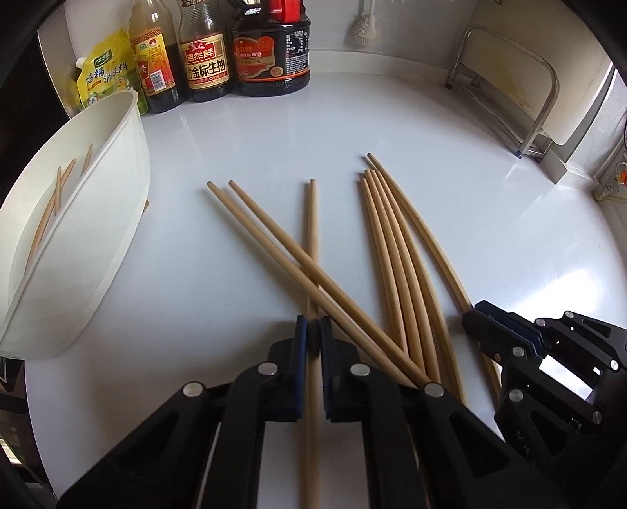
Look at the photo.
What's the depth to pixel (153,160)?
I'd say 196mm.
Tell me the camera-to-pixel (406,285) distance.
Roughly 137mm from the viewpoint.
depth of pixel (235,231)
Approximately 156mm.
